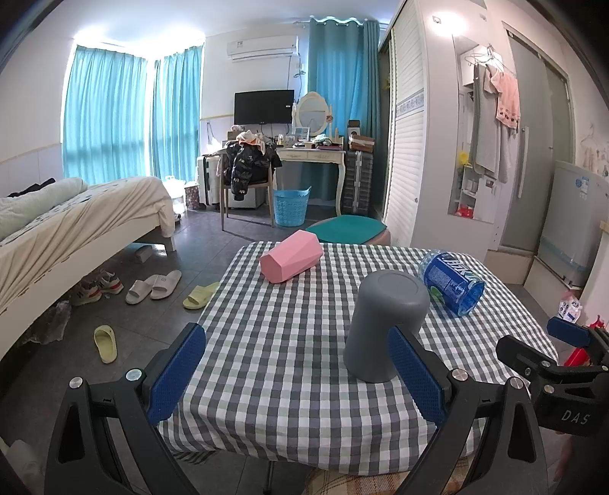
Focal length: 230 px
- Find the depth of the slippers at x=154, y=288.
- ~114 centimetres.
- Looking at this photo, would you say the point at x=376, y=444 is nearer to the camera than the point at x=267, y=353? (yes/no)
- Yes.
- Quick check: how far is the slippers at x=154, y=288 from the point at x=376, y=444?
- ~131 centimetres.
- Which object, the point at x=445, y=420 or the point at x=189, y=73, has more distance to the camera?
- The point at x=189, y=73.
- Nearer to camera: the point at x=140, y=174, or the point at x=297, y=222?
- The point at x=297, y=222.
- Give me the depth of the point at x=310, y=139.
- ~236 centimetres.
